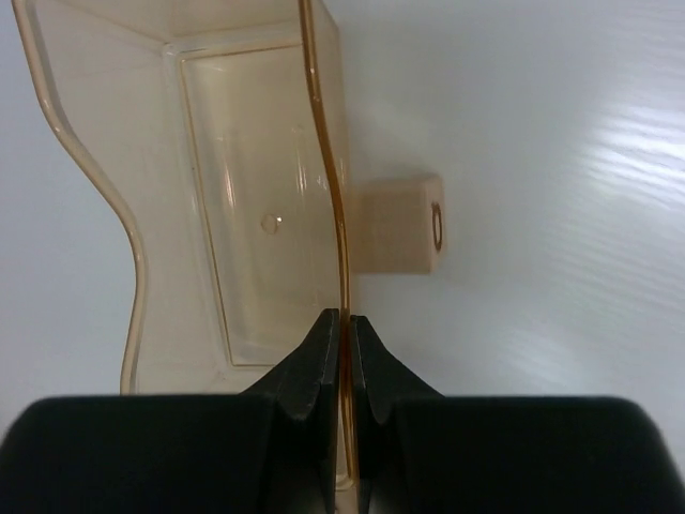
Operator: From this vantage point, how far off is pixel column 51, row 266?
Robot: 274 mm
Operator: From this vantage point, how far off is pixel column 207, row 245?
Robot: 192 mm
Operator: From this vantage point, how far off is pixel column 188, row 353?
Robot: 201 mm
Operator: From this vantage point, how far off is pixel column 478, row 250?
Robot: 162 mm
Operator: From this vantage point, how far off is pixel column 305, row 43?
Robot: 158 mm
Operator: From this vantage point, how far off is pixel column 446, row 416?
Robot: 33 mm
